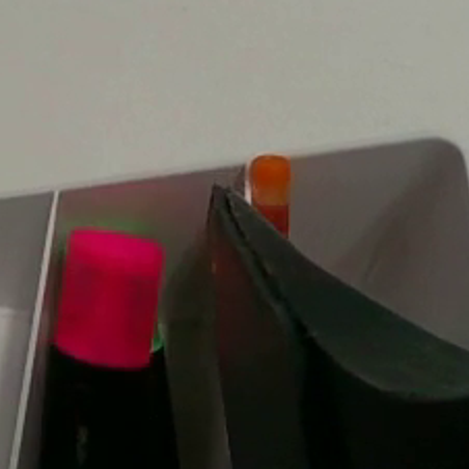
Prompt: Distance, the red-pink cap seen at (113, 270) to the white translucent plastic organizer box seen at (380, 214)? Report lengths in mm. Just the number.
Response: 73

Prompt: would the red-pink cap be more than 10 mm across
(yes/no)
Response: Yes

